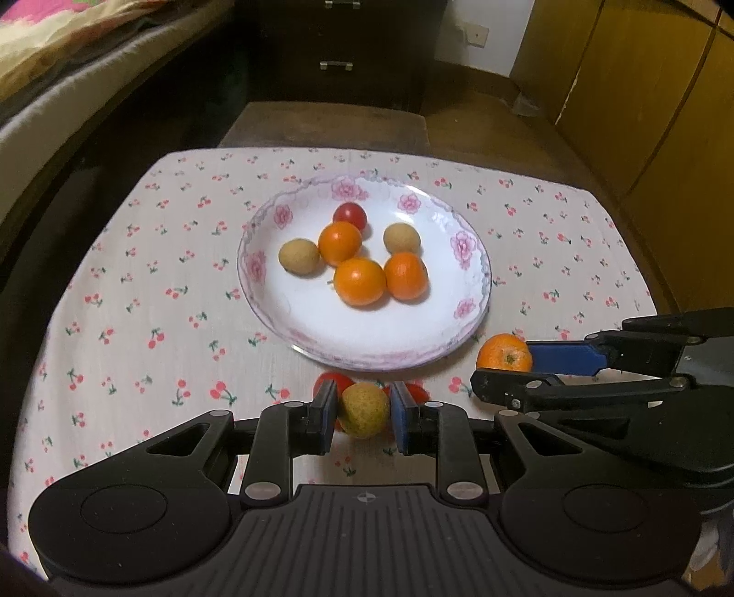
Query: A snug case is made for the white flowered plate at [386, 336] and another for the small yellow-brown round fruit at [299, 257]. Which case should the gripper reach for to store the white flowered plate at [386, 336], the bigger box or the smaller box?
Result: The bigger box
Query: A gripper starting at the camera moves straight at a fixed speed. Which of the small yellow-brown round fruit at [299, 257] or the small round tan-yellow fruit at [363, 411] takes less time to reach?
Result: The small round tan-yellow fruit
